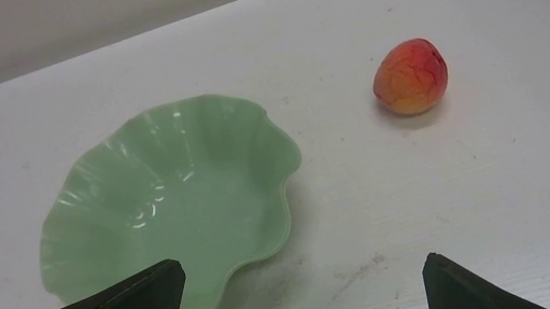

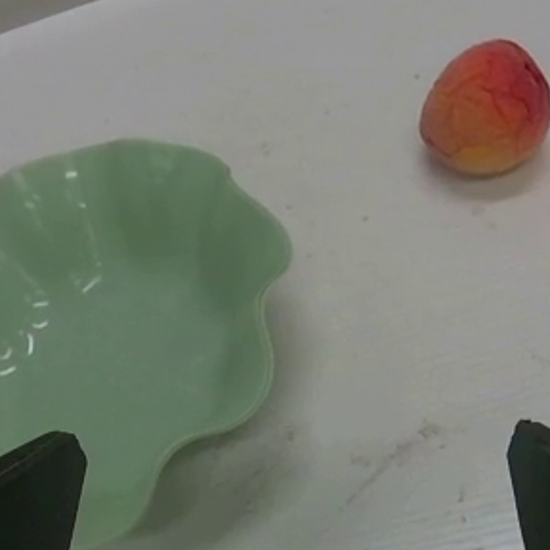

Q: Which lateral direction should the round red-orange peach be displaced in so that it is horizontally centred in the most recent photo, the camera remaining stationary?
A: left
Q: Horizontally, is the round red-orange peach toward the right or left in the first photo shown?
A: right
